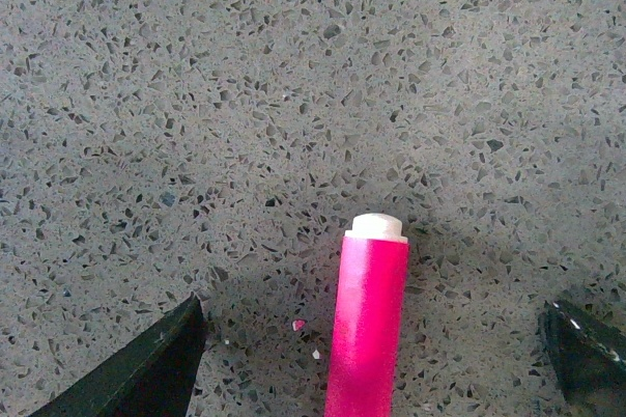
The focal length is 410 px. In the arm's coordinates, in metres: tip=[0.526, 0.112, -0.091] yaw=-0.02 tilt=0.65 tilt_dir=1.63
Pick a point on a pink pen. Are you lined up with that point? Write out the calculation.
Pink pen: at (365, 352)
Spot straight below the gripper: (364, 313)
Offset right in the image ≈ -0.001 m
Offset up in the image ≈ -0.007 m
Image right, in the arm's axes = (cos(yaw), sin(yaw)) = (cos(-0.02), sin(-0.02)) = (1.000, -0.020)
Image up, in the arm's axes = (-sin(yaw), cos(yaw)) = (0.020, 1.000)
Move = offset right · image right + offset up · image up = -0.001 · (1.000, -0.020) + (-0.007) · (0.020, 1.000) = (-0.001, -0.007) m
Goal = tip + move = (0.526, 0.112) + (-0.001, -0.007) = (0.525, 0.105) m
Distance to move = √((-0.001)² + (-0.007)²) = 0.007 m
Lined up (within 0.02 m)? 0.007 < 0.02, so yes
